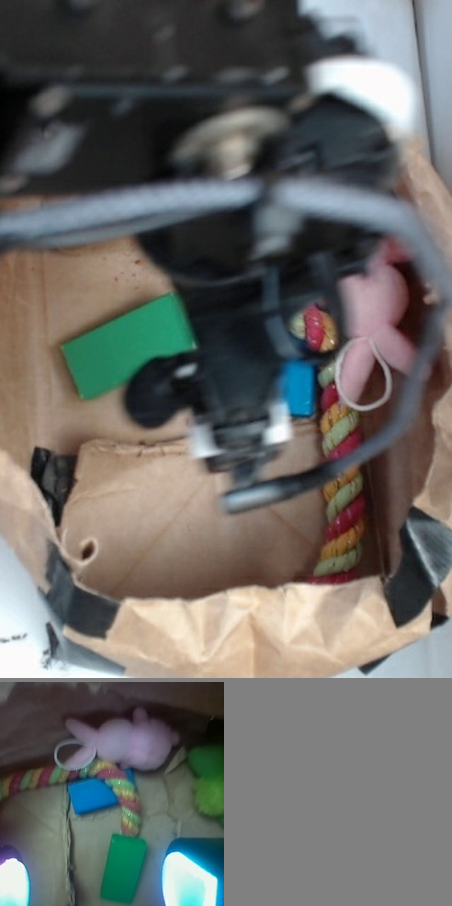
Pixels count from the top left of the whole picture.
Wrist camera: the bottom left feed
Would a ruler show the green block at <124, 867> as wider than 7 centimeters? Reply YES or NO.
NO.
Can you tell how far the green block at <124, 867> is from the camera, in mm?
163 millimeters.
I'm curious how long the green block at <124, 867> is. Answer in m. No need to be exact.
0.06 meters.
